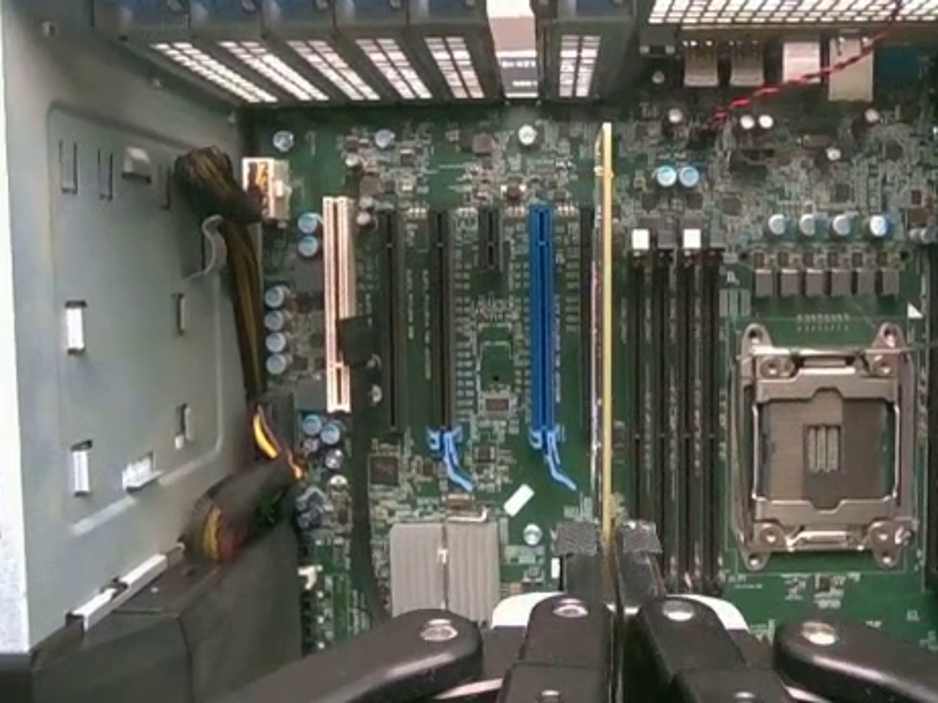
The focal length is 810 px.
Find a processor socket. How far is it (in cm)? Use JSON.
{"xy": [822, 452], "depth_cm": 33.1}
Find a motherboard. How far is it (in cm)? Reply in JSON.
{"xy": [708, 319], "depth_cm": 32.9}
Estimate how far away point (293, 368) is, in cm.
33.2
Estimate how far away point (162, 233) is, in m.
0.263
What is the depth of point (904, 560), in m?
0.336
